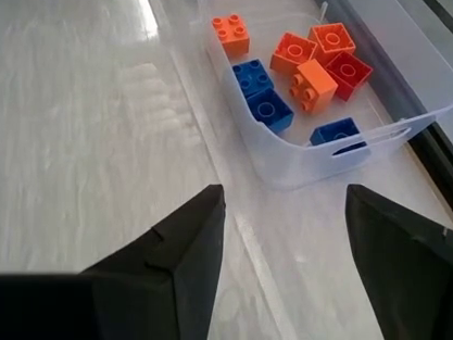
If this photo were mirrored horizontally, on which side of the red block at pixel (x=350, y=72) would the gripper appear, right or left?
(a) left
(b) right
b
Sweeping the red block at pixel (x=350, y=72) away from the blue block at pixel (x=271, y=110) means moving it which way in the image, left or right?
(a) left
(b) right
b
